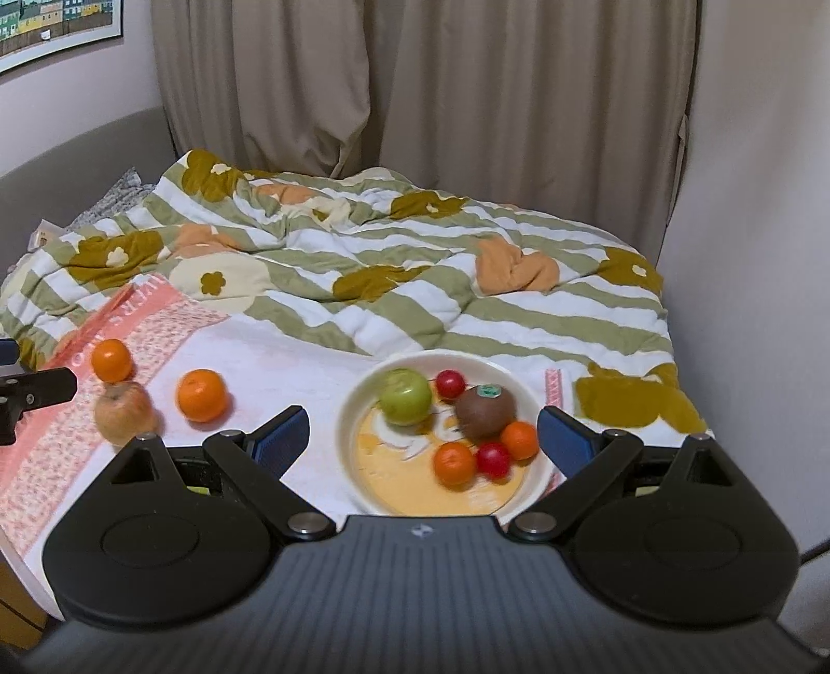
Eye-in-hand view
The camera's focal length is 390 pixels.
**Question:** Direction check: does moving the plate at pixel (358, 399) to the kiwi mean going left or right in the image?
A. left
B. right
**Answer:** B

**Question:** Taking the towel at pixel (291, 363) as the fixed target, in which direction, right or left, must the kiwi travel within the frame?
A. right
B. left
**Answer:** B

**Question:** Do you think the kiwi is narrow enough for the gripper fingers if they open to 2.4 centimetres?
A. Yes
B. No
**Answer:** B

